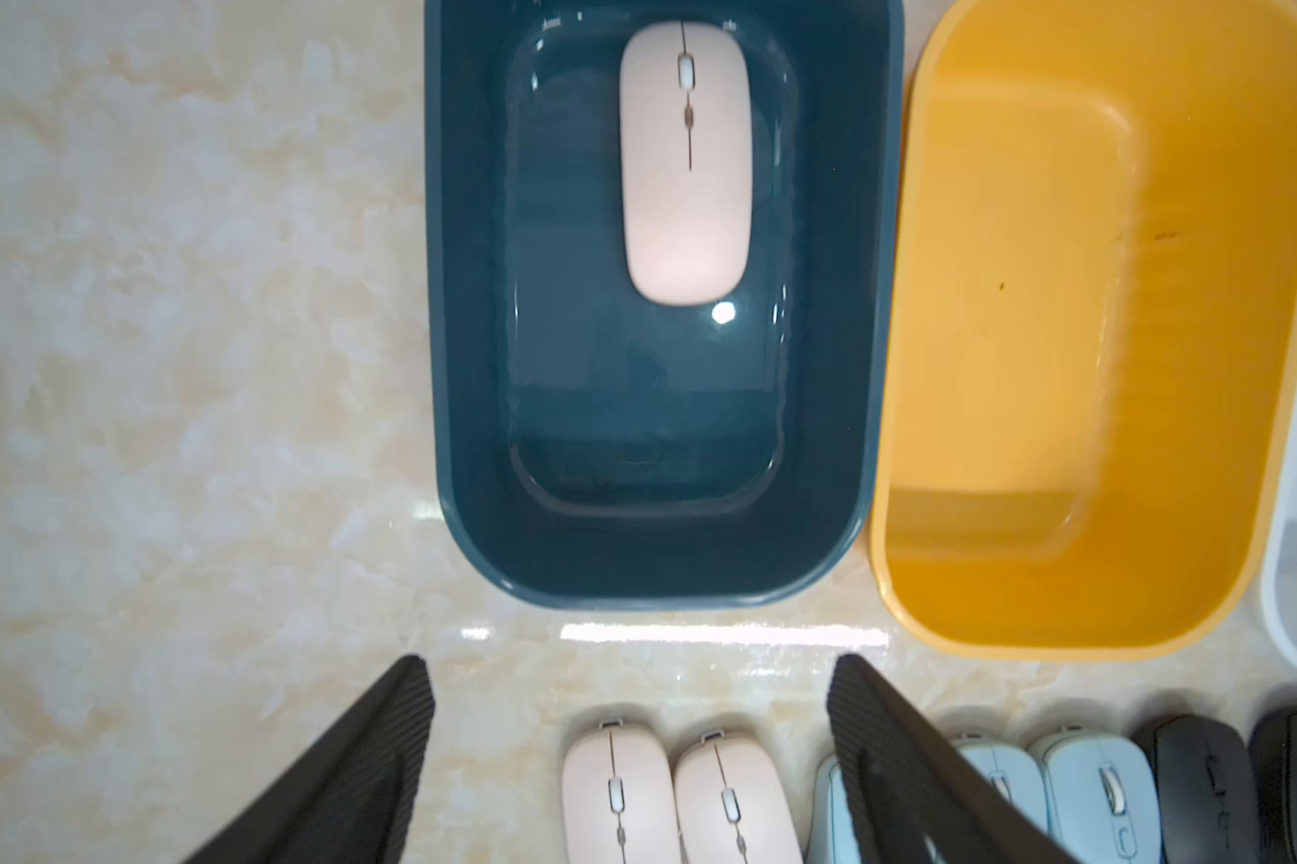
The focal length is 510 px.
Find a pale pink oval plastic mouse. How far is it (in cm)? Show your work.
Location: (683, 66)
Endpoints: (622, 164), (751, 162)
Apparent size = √((751 - 622)² + (164 - 162)²) = 129 px
Real size ≈ 5.4 cm
Distance from the camera = focal length · real size / apparent size = 510 · 5.4 / 129 = 21.3 cm
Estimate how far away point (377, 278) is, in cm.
23.8
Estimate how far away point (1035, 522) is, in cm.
26.6
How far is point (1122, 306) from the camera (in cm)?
25.0
